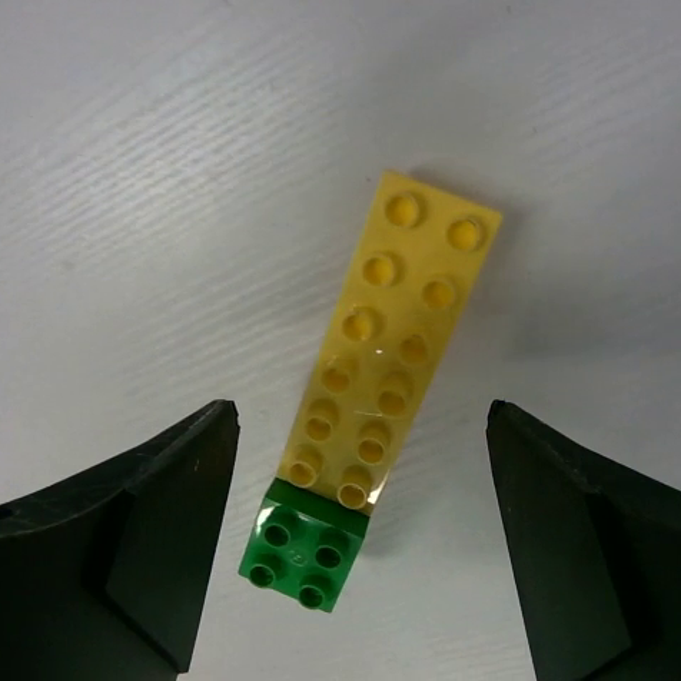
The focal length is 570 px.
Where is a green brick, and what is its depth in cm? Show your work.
Pixel: (305, 537)
Edge pixels: (253, 526), (351, 567)
Size in the image = sqrt((351 - 253)^2 + (567 - 526)^2) = 106 px
Real size: about 3.1 cm
Distance from the camera = focal length * real size / size in the image = 570 * 3.1 / 106 = 16.7 cm
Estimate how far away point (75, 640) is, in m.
0.070
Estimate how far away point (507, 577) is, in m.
0.190
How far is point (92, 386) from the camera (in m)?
0.195
